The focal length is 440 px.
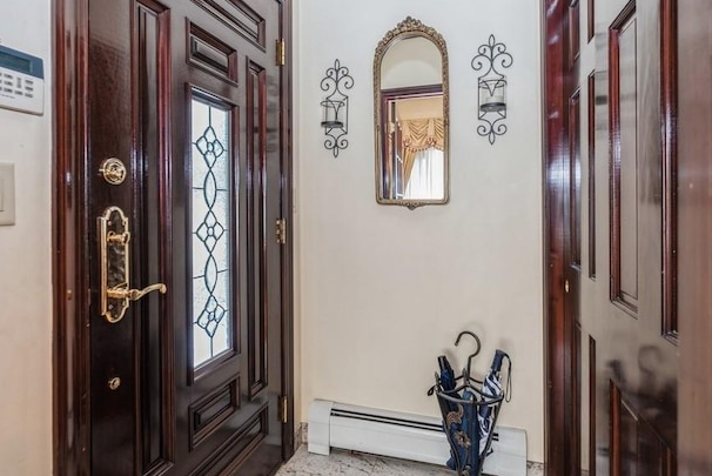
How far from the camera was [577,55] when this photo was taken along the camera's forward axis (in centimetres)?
155

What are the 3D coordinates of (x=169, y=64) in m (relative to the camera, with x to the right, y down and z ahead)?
(-0.57, -0.53, 1.34)

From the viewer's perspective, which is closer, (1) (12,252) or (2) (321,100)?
(1) (12,252)

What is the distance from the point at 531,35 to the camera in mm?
1911

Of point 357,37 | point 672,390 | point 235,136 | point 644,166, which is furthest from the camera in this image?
point 357,37

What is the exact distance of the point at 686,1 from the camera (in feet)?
1.59

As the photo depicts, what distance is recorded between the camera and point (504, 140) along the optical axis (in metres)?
1.96

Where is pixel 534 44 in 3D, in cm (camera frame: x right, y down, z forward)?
(77, -84, 191)

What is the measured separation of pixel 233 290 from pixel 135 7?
39.0 inches

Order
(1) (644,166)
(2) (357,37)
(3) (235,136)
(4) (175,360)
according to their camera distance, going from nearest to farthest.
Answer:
(1) (644,166), (4) (175,360), (3) (235,136), (2) (357,37)

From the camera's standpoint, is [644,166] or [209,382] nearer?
[644,166]

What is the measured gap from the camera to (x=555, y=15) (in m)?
1.75

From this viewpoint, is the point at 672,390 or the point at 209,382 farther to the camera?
the point at 209,382

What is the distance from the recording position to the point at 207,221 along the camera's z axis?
1.57m

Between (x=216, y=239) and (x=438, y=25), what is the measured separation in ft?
4.62

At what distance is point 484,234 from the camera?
2.01 metres

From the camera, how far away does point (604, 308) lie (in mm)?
941

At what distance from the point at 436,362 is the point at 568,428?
0.61m

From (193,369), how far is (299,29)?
1707 millimetres

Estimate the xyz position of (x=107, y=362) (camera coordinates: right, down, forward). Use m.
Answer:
(-0.65, 0.33, 1.15)

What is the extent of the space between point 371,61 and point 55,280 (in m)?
1.66

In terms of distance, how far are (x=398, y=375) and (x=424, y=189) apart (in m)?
0.92

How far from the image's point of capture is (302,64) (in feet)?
7.35
